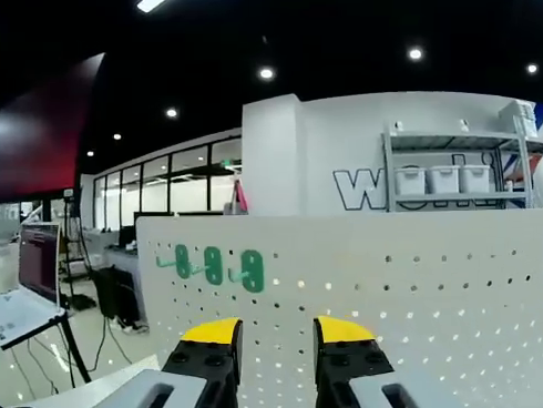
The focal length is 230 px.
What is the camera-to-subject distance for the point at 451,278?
0.147 m

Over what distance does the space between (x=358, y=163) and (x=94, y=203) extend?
21.033 feet

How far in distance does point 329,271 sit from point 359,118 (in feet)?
9.003

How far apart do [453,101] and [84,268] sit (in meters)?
6.183

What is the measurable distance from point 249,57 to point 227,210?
6.226 feet

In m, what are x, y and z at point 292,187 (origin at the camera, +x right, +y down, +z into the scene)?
(0.222, -0.174, 2.531)

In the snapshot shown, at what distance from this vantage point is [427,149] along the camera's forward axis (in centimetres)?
206.1

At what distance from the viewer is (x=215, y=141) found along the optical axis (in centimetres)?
392.3

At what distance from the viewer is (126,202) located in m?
4.847

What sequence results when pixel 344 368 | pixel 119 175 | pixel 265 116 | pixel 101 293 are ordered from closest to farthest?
1. pixel 344 368
2. pixel 101 293
3. pixel 265 116
4. pixel 119 175

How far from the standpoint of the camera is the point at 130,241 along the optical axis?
2.374 m

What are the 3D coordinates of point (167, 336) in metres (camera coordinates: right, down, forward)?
(-0.164, 0.205, 0.298)

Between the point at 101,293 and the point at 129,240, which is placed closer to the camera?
the point at 101,293

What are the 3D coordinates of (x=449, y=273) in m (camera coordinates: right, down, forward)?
(0.149, 0.057, 0.149)

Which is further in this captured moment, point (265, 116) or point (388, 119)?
point (265, 116)

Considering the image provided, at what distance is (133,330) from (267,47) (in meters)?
3.378

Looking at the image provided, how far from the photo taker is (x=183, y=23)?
1.792 metres

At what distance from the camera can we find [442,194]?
5.292ft

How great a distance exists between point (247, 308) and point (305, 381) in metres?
0.108

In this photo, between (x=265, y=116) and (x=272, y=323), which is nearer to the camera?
(x=272, y=323)

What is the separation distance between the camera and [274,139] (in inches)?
104.41

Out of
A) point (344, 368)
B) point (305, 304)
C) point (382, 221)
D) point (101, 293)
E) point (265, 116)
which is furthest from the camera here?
point (265, 116)

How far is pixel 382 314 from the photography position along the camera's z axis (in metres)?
0.173
